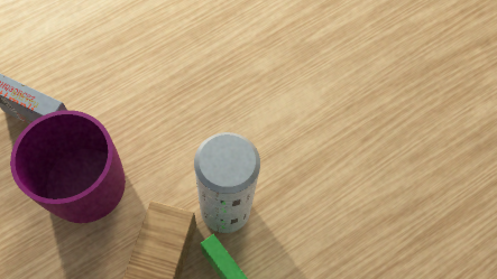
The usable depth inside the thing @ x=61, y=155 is 3 inches.
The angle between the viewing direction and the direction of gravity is 26 deg.
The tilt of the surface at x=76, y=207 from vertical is 1 deg.
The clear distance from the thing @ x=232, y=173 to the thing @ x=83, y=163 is 3 inches.
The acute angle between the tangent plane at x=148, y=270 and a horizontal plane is 0 deg.
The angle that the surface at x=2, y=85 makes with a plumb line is 90 deg.
